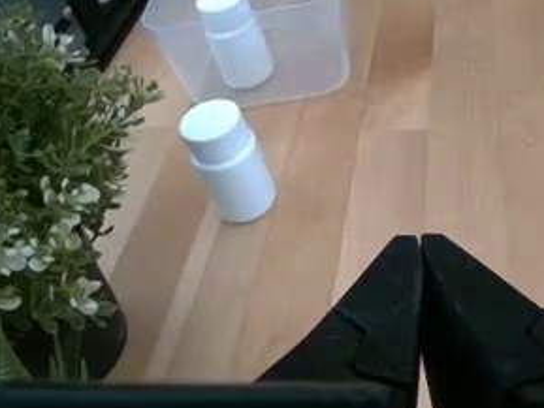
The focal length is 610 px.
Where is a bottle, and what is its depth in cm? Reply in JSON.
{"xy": [215, 130], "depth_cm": 33.9}
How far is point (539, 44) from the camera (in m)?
0.456
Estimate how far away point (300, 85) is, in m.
0.447
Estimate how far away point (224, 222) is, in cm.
38.2
